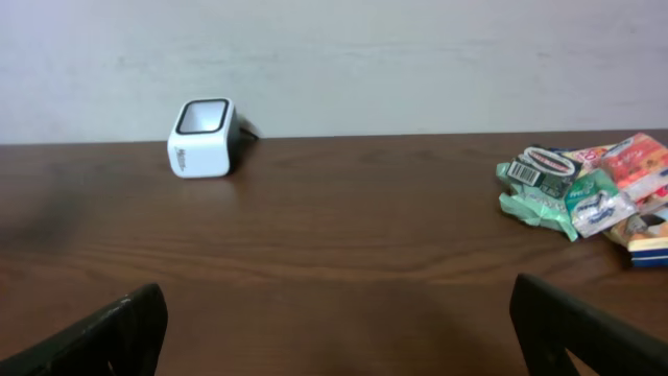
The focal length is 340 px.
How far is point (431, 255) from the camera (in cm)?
34.9
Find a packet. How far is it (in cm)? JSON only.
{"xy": [599, 205], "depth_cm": 34.5}
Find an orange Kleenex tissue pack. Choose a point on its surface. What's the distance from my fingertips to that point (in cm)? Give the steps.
Where the fingertips would meet: at (330, 310), depth ~ 9.5 cm
Orange Kleenex tissue pack: at (634, 162), depth ~ 35.5 cm
Ahead = object depth - fingertip depth = 35.5 - 9.5 = 26.0 cm
Right of the fingertips ~ 32.1 cm
Down from the fingertips ~ -6.0 cm
Total distance = sqrt(ahead**2 + right**2 + down**2) = sqrt(26.0**2 + 32.1**2 + (-6.0)**2) = 41.7 cm
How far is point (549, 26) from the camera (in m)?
0.522
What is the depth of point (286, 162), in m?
0.541
